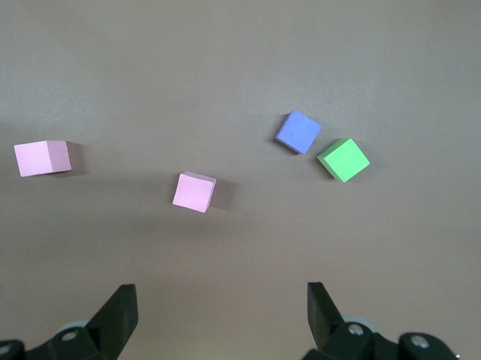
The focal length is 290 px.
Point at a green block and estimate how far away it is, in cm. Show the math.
Pixel: (343, 159)
Opposite edges: (329, 171), (359, 147)
Span in pixels = √((359 - 329)² + (171 - 147)²) = 38 px
Physical span ≈ 6.6 cm
Distance = focal length · physical span / span in pixels = 290 · 6.6 / 38 = 50.4 cm
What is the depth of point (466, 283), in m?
0.602
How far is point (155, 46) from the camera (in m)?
0.559
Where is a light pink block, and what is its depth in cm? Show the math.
Pixel: (194, 190)
Opposite edges: (177, 186), (211, 196)
Span in pixels = √((211 - 177)² + (196 - 186)²) = 35 px
Physical span ≈ 6.5 cm
Distance = focal length · physical span / span in pixels = 290 · 6.5 / 35 = 53.9 cm
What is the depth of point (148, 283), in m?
0.623
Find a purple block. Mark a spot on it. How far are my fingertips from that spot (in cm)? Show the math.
Where the fingertips would meet: pixel (223, 286), depth ≈ 16.4 cm
Purple block: pixel (299, 130), depth ≈ 51.4 cm
Ahead = object depth - fingertip depth = 51.4 - 16.4 = 35.0 cm
Right of the fingertips ≈ 11.2 cm
Down from the fingertips ≈ -14.9 cm
Distance = √(ahead² + right² + down²) = √(35.0² + 11.2² + (-14.9)²) = 39.7 cm
